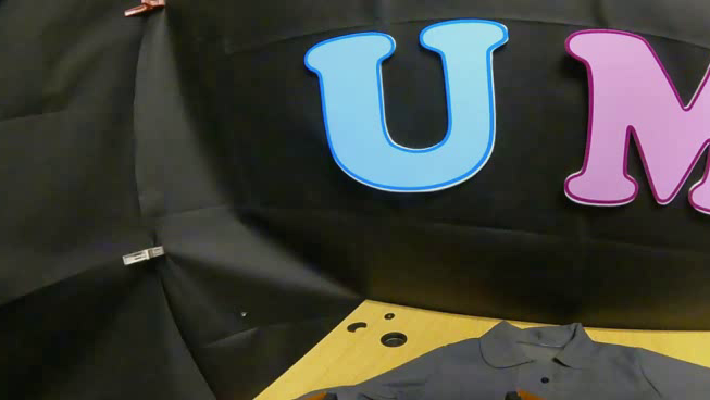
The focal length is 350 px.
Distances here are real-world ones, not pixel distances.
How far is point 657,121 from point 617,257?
26.4 centimetres

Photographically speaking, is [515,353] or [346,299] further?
[346,299]

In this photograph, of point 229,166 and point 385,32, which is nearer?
point 385,32

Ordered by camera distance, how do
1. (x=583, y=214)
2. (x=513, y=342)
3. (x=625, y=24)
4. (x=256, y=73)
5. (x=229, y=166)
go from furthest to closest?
(x=229, y=166), (x=256, y=73), (x=513, y=342), (x=583, y=214), (x=625, y=24)

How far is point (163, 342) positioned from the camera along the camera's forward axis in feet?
2.18

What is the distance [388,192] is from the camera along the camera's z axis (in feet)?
1.98

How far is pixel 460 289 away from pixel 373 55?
511 mm

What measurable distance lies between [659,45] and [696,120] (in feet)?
0.44

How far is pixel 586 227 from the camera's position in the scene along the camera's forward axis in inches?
17.89

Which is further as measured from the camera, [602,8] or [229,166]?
[229,166]

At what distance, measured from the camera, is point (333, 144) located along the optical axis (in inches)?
24.27

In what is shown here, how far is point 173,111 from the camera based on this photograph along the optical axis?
0.74 metres

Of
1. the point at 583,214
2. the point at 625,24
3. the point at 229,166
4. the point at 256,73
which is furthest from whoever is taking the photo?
the point at 229,166

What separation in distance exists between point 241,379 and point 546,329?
73.9 cm

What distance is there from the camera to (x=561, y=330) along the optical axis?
53.0cm

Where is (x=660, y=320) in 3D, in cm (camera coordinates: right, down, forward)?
(57.4, 24.6, 43.3)

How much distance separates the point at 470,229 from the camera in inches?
21.91

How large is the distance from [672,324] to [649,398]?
9.11 inches

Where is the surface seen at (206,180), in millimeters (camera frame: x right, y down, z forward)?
(-356, -60, 777)

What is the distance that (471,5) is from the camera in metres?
0.42

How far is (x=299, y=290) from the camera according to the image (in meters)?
0.80

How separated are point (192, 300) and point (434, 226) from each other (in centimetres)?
58.9

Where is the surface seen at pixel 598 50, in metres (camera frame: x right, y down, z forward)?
(0.315, -0.254, 0.355)
